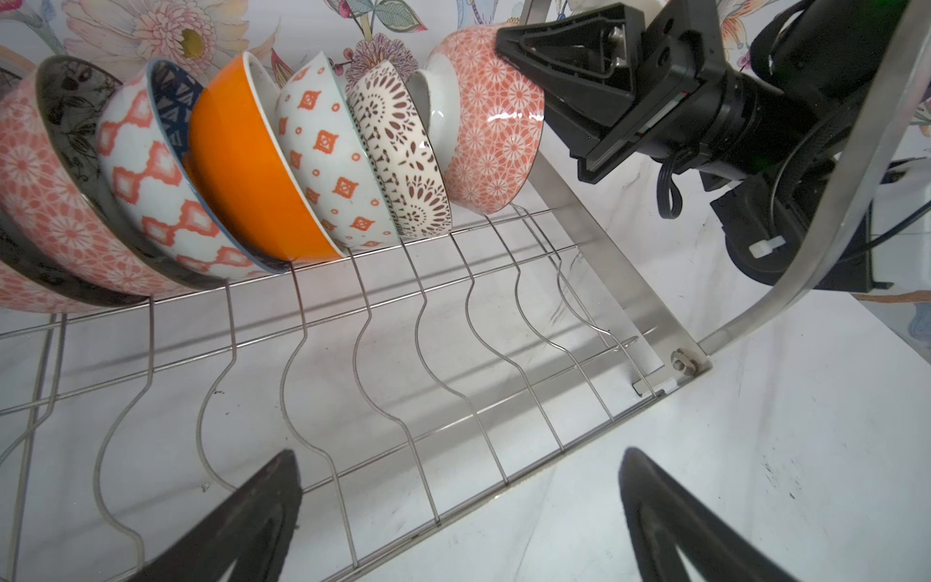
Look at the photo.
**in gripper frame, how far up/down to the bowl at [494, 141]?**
7.1 cm up

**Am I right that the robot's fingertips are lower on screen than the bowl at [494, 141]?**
yes

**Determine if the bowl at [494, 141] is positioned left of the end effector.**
no

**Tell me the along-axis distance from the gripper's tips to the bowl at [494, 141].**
13.7 cm

